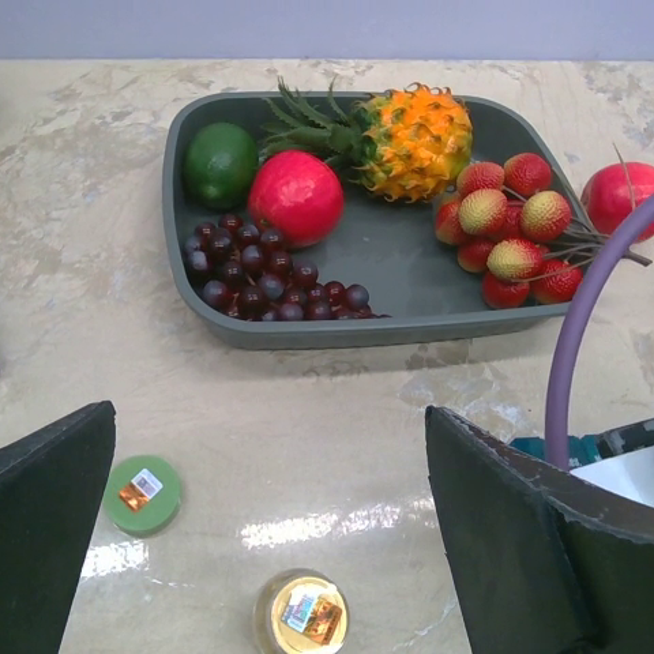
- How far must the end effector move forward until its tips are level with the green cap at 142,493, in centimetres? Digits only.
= 7.0
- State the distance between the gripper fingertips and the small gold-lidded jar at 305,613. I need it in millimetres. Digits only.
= 150
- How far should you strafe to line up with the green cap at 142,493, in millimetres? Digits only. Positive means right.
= -92
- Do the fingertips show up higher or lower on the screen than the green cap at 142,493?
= higher
